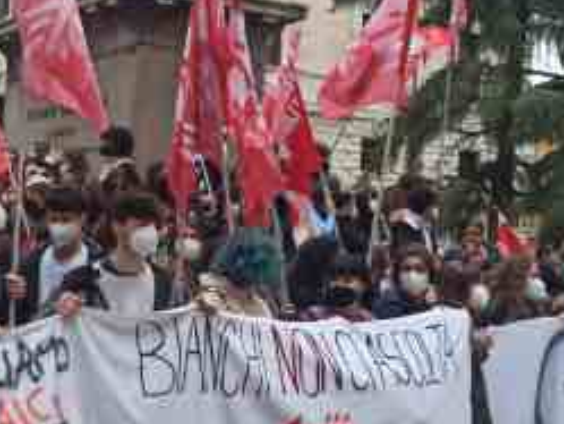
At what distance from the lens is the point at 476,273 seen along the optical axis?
26.1ft

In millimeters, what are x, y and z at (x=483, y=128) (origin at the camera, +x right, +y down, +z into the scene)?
(2943, -1237, 21768)

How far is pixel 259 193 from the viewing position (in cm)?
652

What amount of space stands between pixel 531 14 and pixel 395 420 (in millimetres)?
16855

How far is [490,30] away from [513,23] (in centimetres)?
35

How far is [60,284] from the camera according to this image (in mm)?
5492

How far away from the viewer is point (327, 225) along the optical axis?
9.02m

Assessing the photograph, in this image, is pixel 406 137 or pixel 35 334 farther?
pixel 406 137

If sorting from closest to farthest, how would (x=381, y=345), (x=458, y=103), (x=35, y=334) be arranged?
(x=35, y=334) < (x=381, y=345) < (x=458, y=103)

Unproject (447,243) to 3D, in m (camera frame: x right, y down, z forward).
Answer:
(2.26, 0.43, 20.35)

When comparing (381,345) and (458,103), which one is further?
(458,103)

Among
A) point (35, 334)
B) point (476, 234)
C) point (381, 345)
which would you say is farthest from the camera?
point (476, 234)

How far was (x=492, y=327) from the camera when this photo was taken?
7071 mm

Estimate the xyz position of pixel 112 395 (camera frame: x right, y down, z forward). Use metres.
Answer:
(-0.57, 0.62, 4.86)

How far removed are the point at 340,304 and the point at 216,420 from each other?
1363 mm

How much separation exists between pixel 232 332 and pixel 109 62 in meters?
6.90

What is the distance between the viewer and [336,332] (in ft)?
19.0

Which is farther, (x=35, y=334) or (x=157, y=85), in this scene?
(x=157, y=85)

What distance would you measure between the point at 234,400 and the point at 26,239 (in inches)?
102

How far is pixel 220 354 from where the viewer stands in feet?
17.2

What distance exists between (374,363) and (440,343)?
0.49 meters

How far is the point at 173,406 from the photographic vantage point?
16.6ft

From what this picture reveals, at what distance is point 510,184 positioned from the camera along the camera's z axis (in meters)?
22.5
